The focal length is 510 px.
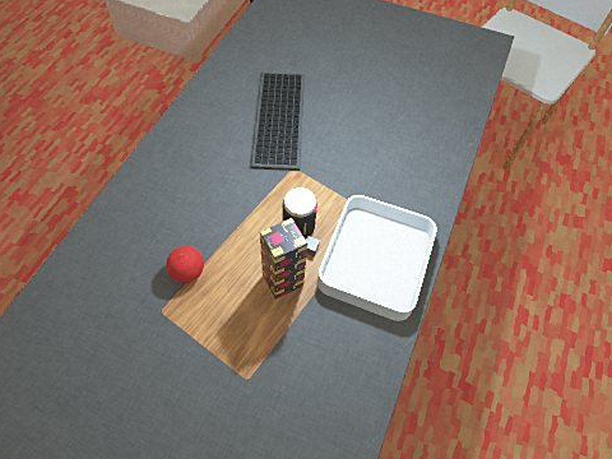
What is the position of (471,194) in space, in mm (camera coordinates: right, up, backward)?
(737, 158, -2305)

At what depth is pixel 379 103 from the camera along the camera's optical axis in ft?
4.857

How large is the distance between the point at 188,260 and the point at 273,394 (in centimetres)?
33.5

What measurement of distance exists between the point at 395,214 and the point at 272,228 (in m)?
0.377

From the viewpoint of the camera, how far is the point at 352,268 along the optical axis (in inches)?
47.40

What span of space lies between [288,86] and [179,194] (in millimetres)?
474

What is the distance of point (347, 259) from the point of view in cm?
121.5

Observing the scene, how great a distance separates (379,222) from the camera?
1271 mm

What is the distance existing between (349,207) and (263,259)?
0.295 m

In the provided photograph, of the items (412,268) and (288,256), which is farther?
(412,268)

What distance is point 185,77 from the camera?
2.608 meters

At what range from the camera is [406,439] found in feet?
5.836

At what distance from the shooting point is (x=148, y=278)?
1.170 m

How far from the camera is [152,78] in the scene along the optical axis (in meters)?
2.594

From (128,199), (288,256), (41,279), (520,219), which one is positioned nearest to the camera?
(288,256)

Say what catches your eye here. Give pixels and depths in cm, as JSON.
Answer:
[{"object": "bin", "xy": [378, 258], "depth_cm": 122.1}, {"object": "keyboard", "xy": [278, 123], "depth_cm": 140.8}, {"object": "box", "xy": [283, 258], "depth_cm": 100.1}, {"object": "jar", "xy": [301, 209], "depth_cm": 114.2}]

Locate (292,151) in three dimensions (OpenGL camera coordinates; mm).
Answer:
(-36, 211, -1356)
